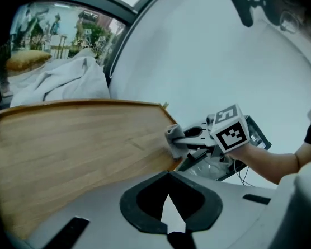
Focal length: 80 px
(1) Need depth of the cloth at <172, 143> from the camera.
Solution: 25.7 cm or so.
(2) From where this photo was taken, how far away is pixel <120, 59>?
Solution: Around 47.2 cm.
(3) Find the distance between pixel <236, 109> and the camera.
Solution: Roughly 13.1 cm.
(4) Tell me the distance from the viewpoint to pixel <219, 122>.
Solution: Depth: 15.1 cm.
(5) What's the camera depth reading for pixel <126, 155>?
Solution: The depth is 19.6 cm.
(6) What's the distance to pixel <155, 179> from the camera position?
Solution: Approximately 7.9 cm.
